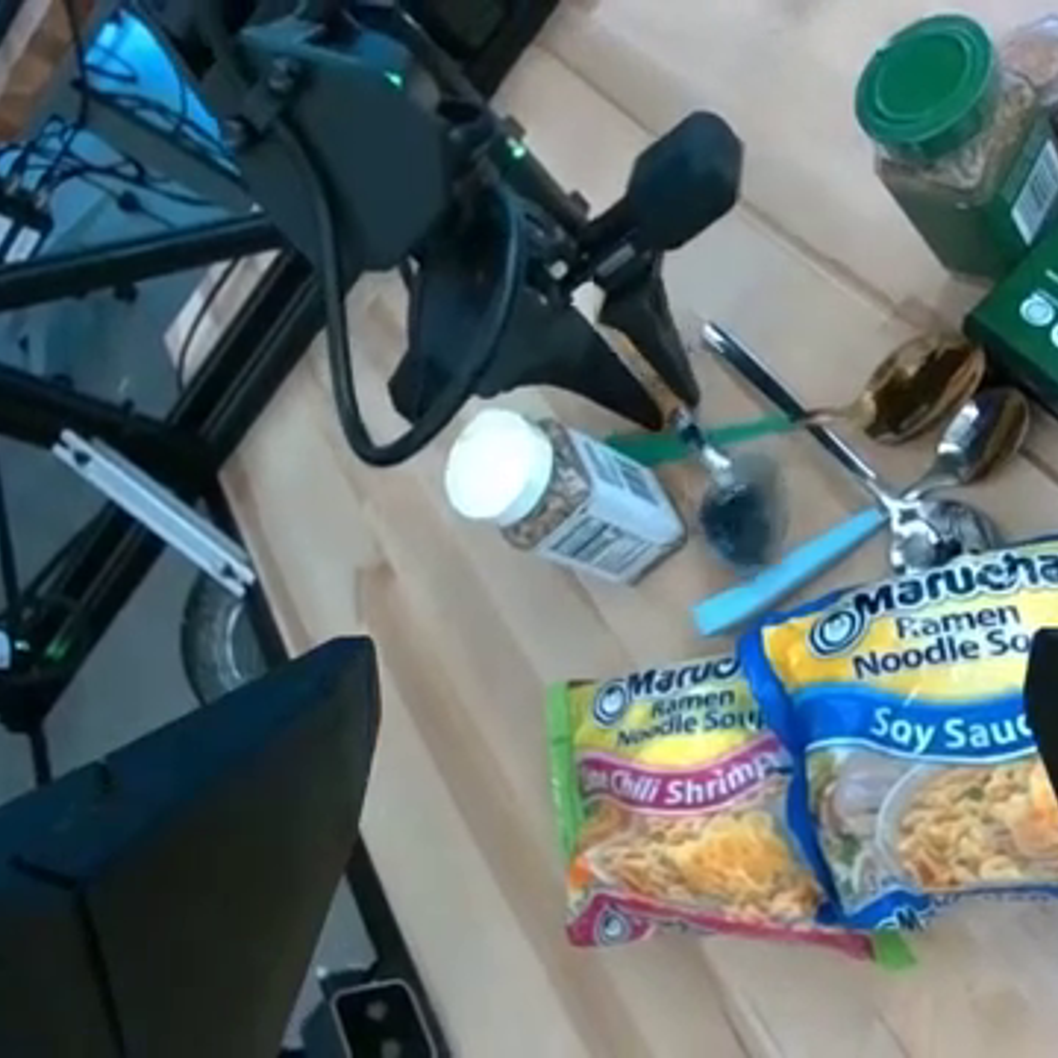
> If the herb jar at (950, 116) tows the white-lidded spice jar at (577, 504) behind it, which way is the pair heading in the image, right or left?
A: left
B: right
B
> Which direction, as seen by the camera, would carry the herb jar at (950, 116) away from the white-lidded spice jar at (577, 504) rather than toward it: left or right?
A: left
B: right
B
